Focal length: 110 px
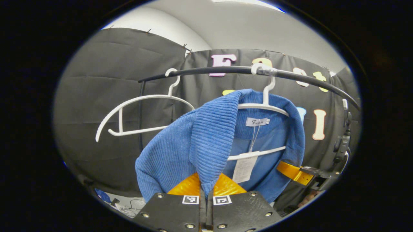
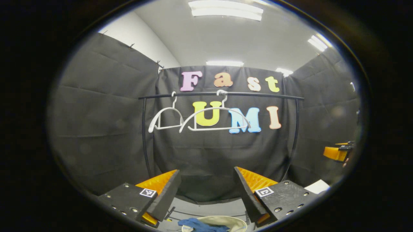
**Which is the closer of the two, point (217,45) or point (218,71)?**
point (218,71)

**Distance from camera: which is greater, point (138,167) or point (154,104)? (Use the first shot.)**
point (154,104)

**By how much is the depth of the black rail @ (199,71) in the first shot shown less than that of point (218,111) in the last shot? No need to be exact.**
95 centimetres

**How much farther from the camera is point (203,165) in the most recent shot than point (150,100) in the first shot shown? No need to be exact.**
15 centimetres

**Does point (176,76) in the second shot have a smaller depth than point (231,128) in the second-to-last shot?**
no

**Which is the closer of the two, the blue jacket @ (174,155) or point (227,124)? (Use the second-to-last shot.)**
point (227,124)

